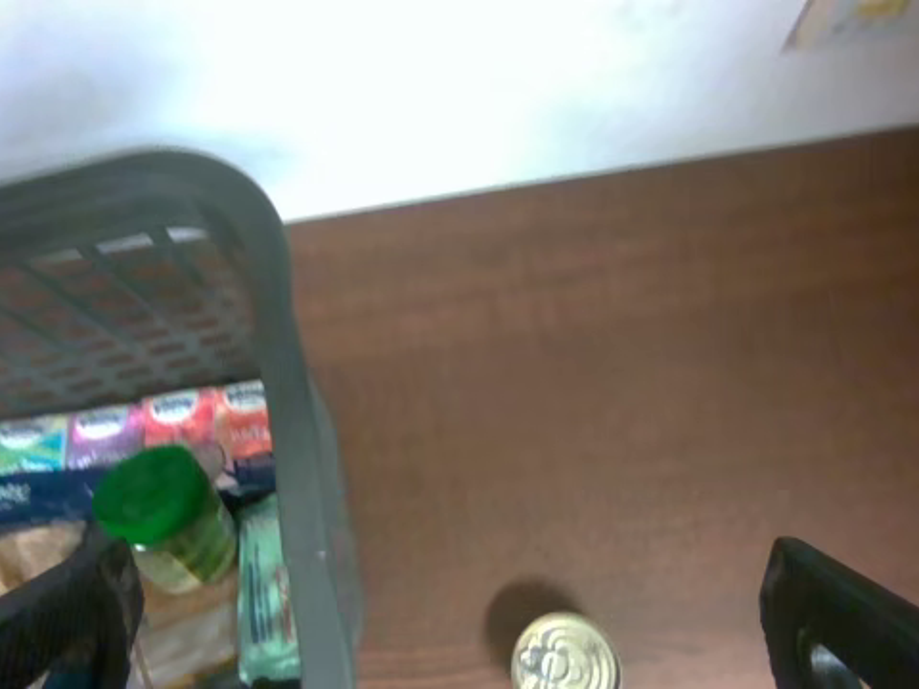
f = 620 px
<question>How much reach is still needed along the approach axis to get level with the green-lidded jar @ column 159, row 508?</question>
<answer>230 millimeters</answer>
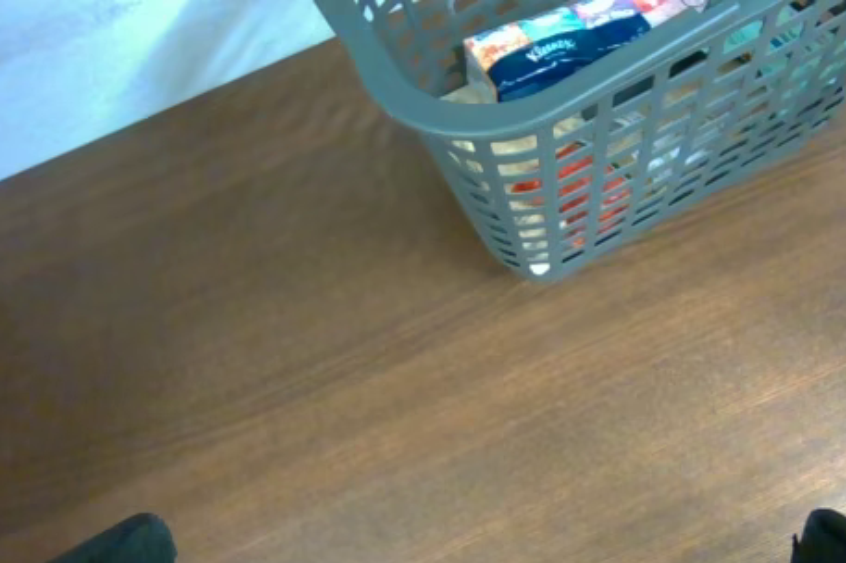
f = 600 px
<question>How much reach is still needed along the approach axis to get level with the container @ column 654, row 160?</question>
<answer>358 millimeters</answer>
